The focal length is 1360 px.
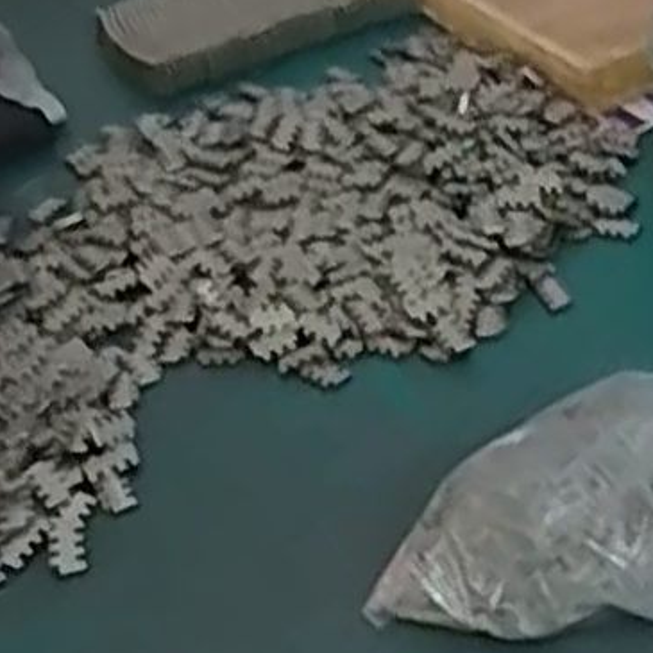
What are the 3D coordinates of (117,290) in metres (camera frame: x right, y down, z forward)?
(-0.096, -0.017, 0.623)

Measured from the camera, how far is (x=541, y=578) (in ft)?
1.467

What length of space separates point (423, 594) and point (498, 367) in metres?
0.135

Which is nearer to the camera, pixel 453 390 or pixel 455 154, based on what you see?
pixel 453 390

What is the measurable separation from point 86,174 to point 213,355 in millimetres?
175

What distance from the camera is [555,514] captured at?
0.456 m

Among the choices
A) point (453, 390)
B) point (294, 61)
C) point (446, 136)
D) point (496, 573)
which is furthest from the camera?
point (294, 61)

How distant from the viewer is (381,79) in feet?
2.451

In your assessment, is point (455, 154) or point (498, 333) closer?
point (498, 333)

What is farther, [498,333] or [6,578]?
[498,333]

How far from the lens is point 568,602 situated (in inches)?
17.57

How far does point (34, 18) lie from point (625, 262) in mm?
460

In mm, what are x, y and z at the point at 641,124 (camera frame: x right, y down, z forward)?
(161, -103, 690)

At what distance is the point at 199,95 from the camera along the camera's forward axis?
2.447 feet

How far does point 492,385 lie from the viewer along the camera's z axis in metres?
0.554

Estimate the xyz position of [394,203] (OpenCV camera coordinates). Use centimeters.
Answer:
(3.3, -6.0, 65.3)

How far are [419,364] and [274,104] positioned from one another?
0.231m

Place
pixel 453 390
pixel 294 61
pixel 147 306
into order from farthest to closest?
pixel 294 61 → pixel 147 306 → pixel 453 390

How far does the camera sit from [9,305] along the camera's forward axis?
0.628m

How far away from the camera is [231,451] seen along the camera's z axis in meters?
0.531

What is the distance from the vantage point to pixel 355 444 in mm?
526

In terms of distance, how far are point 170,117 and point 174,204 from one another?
79 mm

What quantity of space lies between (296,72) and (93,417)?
0.938ft
